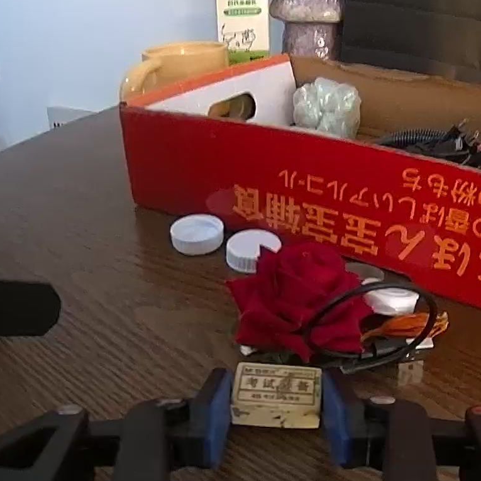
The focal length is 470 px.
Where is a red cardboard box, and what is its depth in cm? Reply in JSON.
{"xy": [401, 225], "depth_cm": 21.5}
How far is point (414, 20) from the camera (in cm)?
50.9
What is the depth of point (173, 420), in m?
0.094
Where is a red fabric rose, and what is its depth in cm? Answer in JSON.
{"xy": [297, 300], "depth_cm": 17.8}
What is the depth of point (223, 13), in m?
0.571
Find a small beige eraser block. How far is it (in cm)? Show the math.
Location: (276, 396)
Edge pixels: (275, 428), (278, 364)
Span in the image = √((278 - 275)² + (428 - 364)²) = 64 px
True span ≈ 2.1 cm
Distance = focal length × true span / span in the image = 470 × 2.1 / 64 = 15.4 cm
